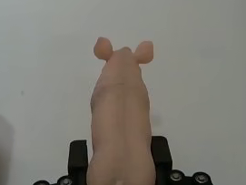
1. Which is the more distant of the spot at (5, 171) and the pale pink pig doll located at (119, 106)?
spot at (5, 171)
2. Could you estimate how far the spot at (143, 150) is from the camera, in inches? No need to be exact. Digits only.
6
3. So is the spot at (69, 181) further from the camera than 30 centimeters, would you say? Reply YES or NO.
NO
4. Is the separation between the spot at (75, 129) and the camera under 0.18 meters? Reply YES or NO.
NO
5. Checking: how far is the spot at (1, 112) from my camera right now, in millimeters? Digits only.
229
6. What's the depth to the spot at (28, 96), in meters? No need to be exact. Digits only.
0.24
